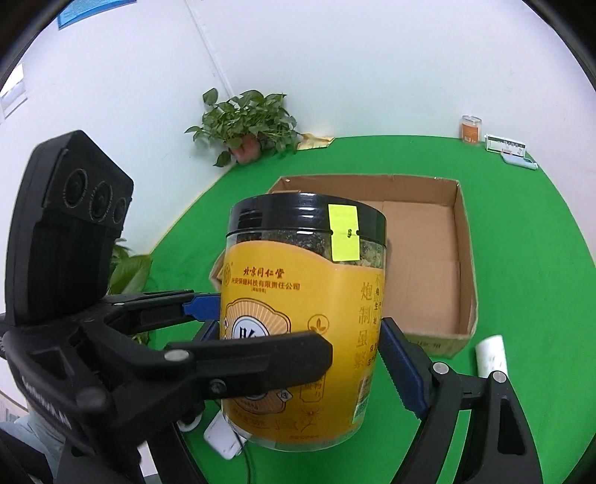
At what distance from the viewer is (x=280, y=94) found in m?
0.81

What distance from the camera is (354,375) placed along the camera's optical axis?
91 millimetres

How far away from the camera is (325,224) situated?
0.290 ft

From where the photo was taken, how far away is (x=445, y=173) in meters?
0.60

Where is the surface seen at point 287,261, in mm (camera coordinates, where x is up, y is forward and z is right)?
(-1, 87, -4)

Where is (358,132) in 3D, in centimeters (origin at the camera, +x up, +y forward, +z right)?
(53.8, 85.0, 25.8)

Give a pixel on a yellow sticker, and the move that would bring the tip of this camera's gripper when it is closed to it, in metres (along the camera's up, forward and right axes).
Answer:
(345, 233), offset (0.047, -0.039, 0.018)

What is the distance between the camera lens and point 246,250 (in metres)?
0.09

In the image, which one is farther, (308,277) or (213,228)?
(213,228)

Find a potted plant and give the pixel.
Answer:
[246,127]

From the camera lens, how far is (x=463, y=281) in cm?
32.8

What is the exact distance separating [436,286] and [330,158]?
0.67m

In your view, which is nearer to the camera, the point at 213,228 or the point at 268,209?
the point at 268,209

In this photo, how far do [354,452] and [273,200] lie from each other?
339 mm

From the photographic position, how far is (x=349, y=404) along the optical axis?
0.09m

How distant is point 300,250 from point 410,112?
0.94m

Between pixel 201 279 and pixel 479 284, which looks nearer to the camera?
pixel 479 284

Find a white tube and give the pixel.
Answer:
[492, 354]

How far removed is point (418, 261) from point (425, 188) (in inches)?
7.42

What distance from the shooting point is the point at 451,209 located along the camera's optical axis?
1.529 ft
